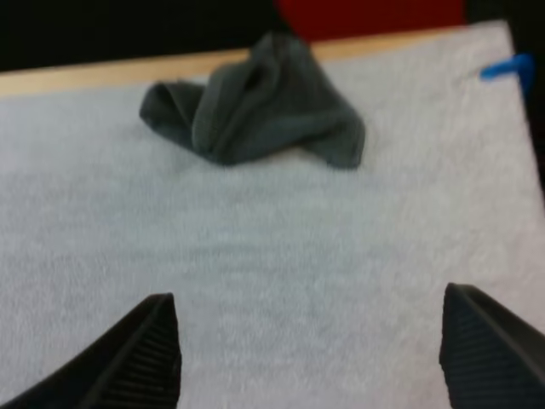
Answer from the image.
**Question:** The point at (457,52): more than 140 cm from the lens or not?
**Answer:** no

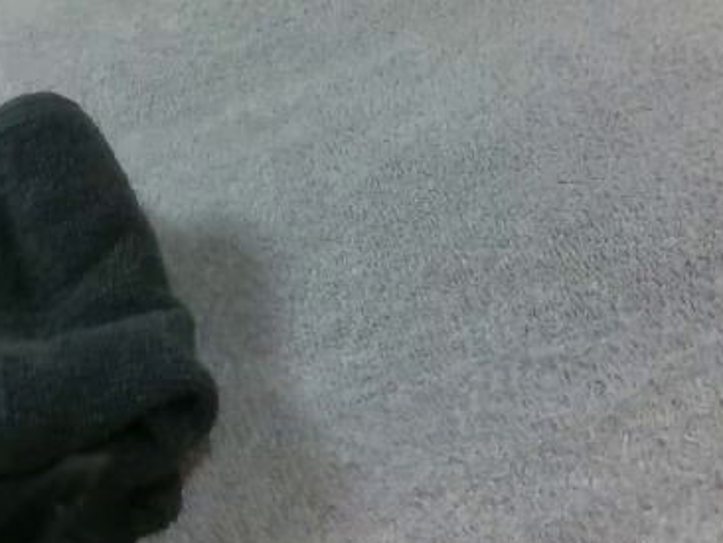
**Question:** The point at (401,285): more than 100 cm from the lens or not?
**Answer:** no

